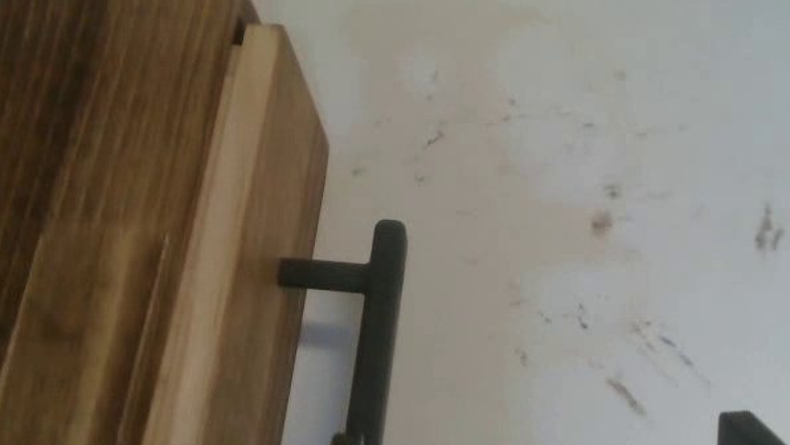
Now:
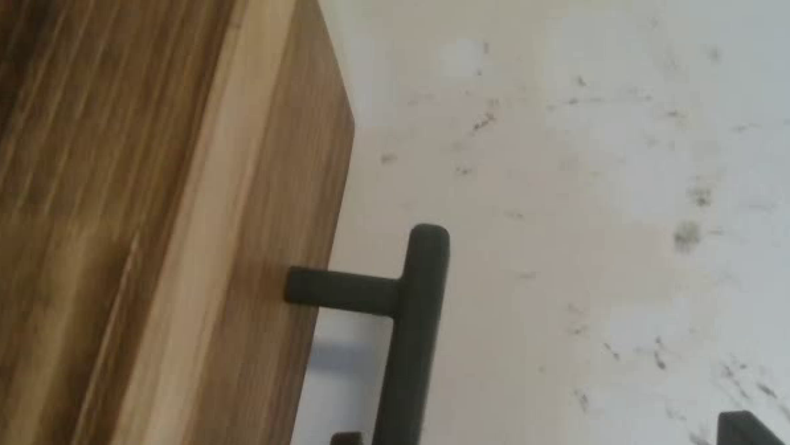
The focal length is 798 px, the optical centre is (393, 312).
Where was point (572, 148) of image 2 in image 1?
[507, 156]
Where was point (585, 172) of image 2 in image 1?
[519, 175]
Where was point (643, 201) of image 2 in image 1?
[566, 197]
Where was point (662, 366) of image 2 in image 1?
[585, 326]
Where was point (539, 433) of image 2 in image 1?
[488, 386]
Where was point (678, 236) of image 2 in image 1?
[594, 223]
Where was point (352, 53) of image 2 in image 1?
[324, 86]
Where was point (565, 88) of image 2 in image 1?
[500, 107]
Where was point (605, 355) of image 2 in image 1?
[539, 321]
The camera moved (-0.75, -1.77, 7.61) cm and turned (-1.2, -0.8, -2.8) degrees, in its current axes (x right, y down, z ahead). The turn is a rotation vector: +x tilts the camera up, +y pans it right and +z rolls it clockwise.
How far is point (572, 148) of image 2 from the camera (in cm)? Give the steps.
Match in image 1: (507, 156)
Lens distortion: small
Without the rotation = (507, 156) rotated by (1.2, 0.8, 2.8) degrees = (527, 144)
Shift in x = 527 − 572 = -45 px
Pixels from centre = 527 − 393 = 134 px
Depth = (focal length × move right − pixels from centre × move ahead) ÷ shift = (798 × (-0.75) − 134 × 7.61) ÷ (-45) = (-598.5 − 1019.74) ÷ (-45) = -1618.24 ÷ (-45) = 36.0 cm
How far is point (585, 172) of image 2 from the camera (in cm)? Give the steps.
Match in image 1: (519, 175)
Lens distortion: small
Without the rotation = (519, 175) rotated by (1.2, 0.8, 2.8) degrees = (538, 164)
Shift in x = 538 − 585 = -47 px
Pixels from centre = 538 − 393 = 145 px
Depth = (focal length × move right − pixels from centre × move ahead) ÷ shift = (798 × (-0.75) − 145 × 7.61) ÷ (-47) = (-598.5 − 1103.45) ÷ (-47) = -1701.95 ÷ (-47) = 36.2 cm
